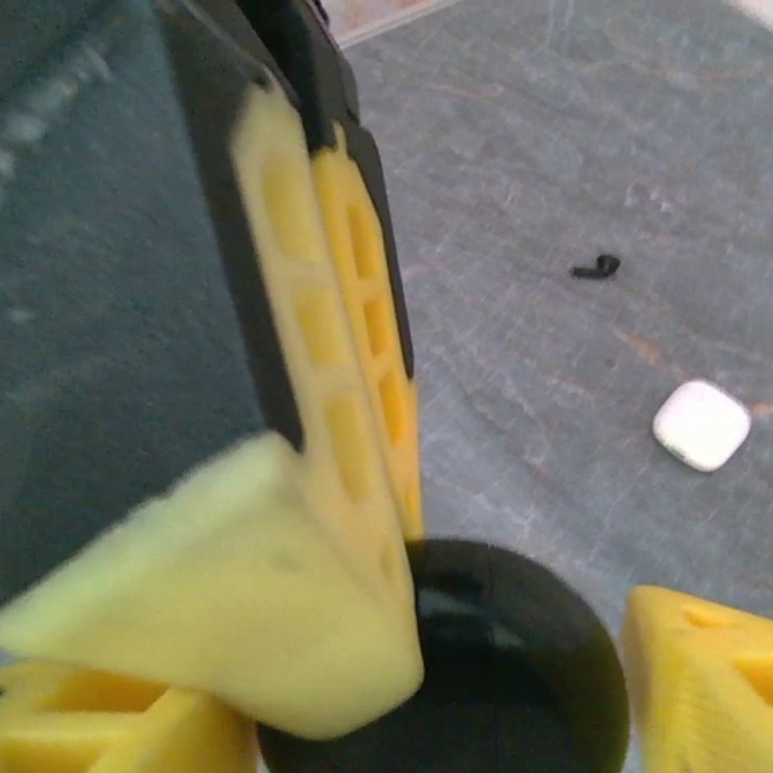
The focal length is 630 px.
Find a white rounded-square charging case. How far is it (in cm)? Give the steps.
Position in the image: (702, 425)
Endpoints: (666, 398), (736, 450)
Size in the image = sqrt((736 - 666)^2 + (450 - 398)^2) = 87 px
Actual size ≈ 4.6 cm
Distance = focal length * actual size / size in the image = 630 * 4.6 / 87 = 33.3 cm
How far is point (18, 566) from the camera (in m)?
0.055
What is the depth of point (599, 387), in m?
0.379
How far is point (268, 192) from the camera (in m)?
0.060
